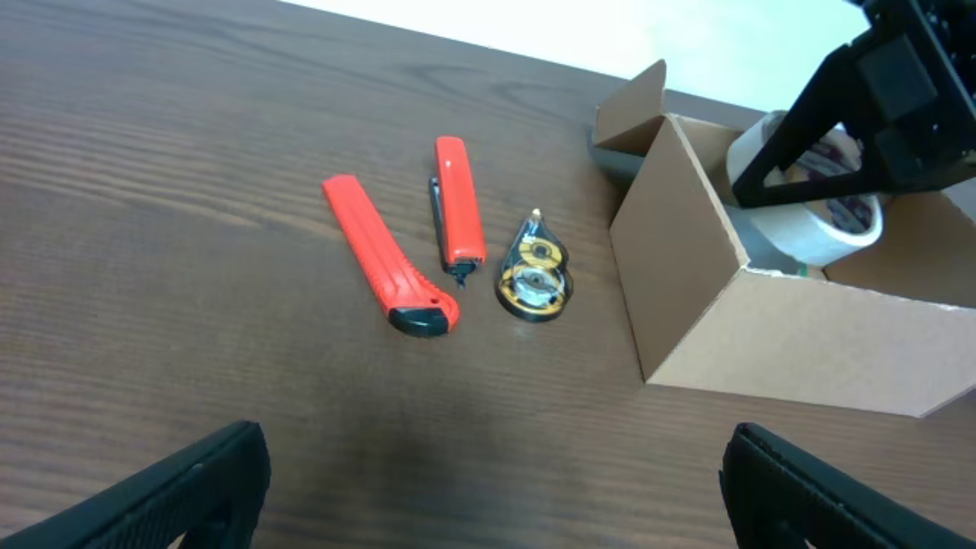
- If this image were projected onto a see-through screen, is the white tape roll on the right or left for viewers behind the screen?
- left
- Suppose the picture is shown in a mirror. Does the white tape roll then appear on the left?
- yes
